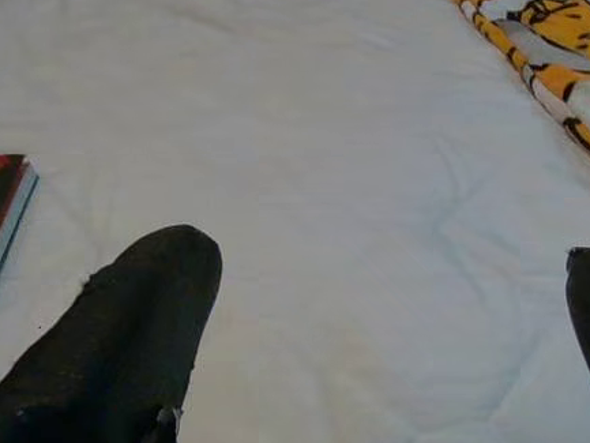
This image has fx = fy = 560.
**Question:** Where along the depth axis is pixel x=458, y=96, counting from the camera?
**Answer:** Roughly 48.9 centimeters.

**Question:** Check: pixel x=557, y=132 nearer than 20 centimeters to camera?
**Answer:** no

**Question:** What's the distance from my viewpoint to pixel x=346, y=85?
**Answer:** It's about 52.7 centimeters away.

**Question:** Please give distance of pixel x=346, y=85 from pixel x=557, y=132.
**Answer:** I get 19.7 centimeters.

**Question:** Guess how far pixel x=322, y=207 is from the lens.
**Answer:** 39.7 centimeters.

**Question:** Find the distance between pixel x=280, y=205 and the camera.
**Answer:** Its depth is about 40.5 centimeters.

